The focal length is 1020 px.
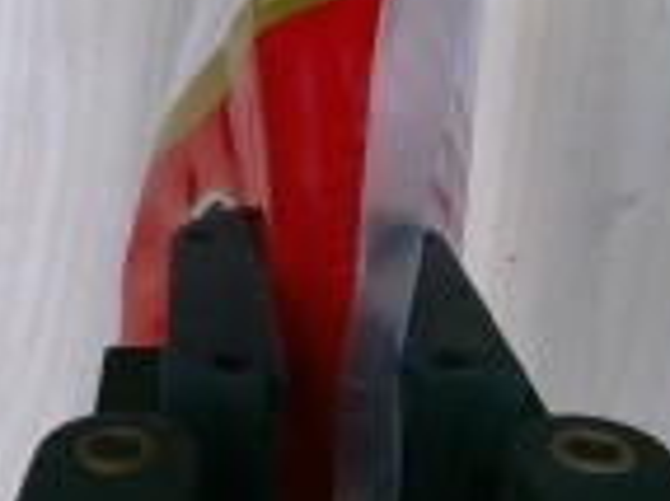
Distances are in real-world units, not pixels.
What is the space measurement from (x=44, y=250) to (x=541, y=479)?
30.1cm

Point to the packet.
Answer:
(306, 184)

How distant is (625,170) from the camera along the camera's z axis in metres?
0.338

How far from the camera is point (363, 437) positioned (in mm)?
92

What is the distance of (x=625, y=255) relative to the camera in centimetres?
33.6

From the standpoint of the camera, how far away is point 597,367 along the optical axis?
0.334m

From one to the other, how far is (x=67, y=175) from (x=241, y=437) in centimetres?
28.6

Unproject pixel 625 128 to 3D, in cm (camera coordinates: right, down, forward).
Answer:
(9.2, -3.9, 33.9)

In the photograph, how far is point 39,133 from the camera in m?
0.354

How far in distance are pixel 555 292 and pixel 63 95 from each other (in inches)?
7.13

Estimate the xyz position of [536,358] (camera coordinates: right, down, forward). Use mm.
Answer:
(64, 35, 336)

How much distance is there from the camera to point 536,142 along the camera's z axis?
1.117 ft

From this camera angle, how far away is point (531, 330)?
0.336 meters

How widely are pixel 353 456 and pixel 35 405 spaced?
11.00 inches

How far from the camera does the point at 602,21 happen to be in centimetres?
34.2
